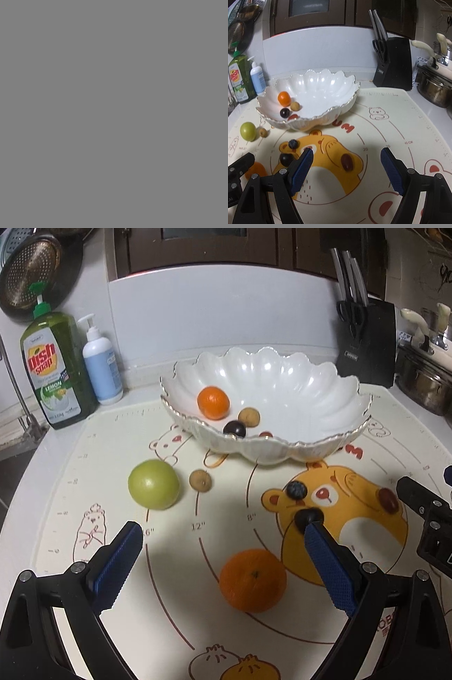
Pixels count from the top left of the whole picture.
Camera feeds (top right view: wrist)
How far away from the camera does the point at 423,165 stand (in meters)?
0.153

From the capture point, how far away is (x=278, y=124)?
177 mm

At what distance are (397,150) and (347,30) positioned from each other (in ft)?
1.483

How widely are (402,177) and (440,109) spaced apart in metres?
0.466

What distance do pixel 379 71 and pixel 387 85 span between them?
0.066 m

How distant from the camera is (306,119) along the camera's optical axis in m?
0.170

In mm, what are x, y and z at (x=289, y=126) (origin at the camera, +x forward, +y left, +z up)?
(179, 90, -24)

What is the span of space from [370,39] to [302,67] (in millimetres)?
318

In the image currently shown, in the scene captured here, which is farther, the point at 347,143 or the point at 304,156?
the point at 347,143

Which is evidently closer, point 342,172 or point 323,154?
point 342,172

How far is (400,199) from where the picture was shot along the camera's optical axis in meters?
0.111

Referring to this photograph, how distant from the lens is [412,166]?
15.6cm

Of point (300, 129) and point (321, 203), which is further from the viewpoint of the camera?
point (300, 129)

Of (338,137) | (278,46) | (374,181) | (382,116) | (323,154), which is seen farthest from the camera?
(278,46)

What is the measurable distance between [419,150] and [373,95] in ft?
0.793

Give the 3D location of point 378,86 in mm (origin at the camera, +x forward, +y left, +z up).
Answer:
(417, -155, 107)

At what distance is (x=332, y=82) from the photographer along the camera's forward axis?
362 millimetres

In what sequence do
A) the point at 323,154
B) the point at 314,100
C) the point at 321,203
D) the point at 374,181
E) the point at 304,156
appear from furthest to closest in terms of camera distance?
the point at 314,100
the point at 323,154
the point at 374,181
the point at 321,203
the point at 304,156

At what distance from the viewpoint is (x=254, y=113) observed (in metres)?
0.300

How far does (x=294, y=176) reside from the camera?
0.066 meters

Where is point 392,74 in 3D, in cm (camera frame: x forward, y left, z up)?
(36.4, -19.6, 14.7)

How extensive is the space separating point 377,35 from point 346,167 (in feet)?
1.446

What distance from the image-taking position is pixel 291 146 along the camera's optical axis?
191 mm
